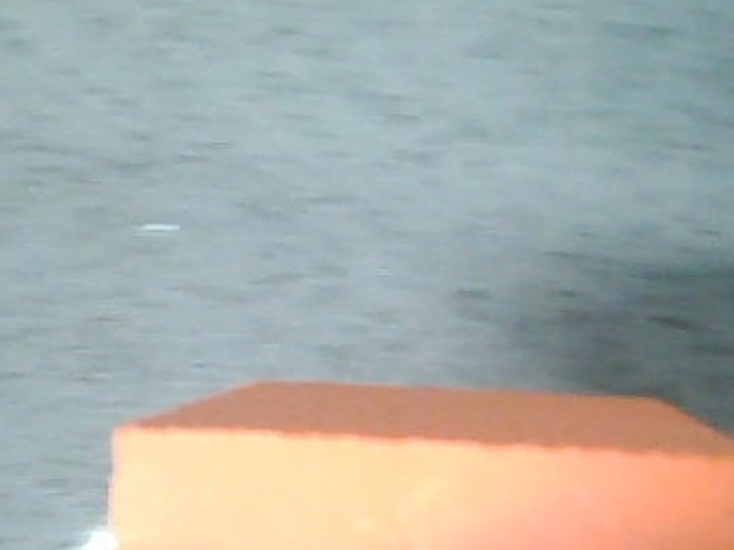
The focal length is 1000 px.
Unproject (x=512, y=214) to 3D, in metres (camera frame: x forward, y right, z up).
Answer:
(0.223, 0.033, 0.013)

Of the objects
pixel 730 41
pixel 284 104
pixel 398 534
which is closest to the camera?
pixel 398 534

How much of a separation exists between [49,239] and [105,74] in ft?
0.14

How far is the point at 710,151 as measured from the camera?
0.701 ft

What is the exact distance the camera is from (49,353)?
0.808 ft

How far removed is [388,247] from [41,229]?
87 millimetres

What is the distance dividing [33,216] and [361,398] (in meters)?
0.15

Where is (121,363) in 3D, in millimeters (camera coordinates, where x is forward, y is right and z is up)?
(241, -58, -21)

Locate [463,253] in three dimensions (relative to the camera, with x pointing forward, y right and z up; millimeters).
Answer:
(225, 22, 5)

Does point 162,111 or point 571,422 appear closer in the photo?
point 571,422

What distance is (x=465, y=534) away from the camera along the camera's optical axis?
0.09 metres

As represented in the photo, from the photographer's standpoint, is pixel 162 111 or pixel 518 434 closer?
pixel 518 434

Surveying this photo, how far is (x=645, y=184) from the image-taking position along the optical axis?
216 millimetres

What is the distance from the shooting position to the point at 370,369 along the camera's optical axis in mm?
226

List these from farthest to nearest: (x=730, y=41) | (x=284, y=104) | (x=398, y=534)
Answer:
(x=284, y=104), (x=730, y=41), (x=398, y=534)

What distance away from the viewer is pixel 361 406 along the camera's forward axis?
0.383ft

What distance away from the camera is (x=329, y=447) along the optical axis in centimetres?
9.2

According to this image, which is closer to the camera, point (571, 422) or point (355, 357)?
point (571, 422)

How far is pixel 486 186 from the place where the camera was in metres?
0.23

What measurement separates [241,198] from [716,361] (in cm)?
11.4

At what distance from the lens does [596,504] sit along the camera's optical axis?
87 millimetres

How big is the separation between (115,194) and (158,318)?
32mm

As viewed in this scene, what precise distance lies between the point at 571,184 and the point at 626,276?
0.078 feet
